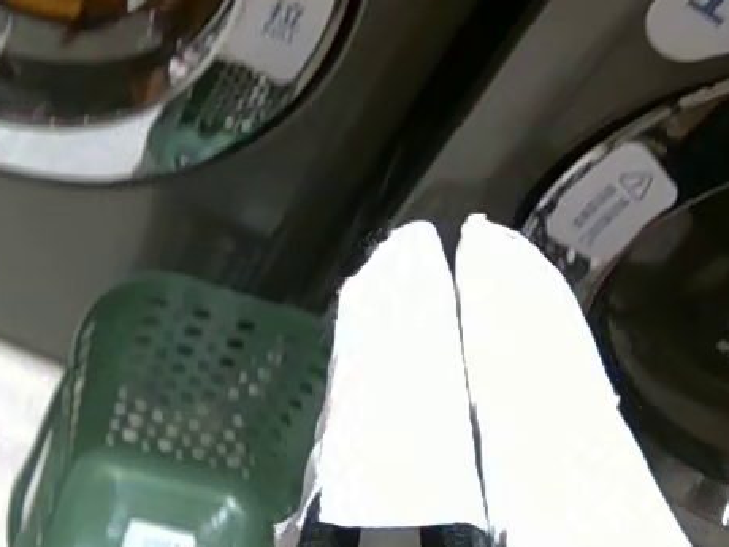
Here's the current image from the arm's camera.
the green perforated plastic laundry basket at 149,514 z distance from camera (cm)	106.7
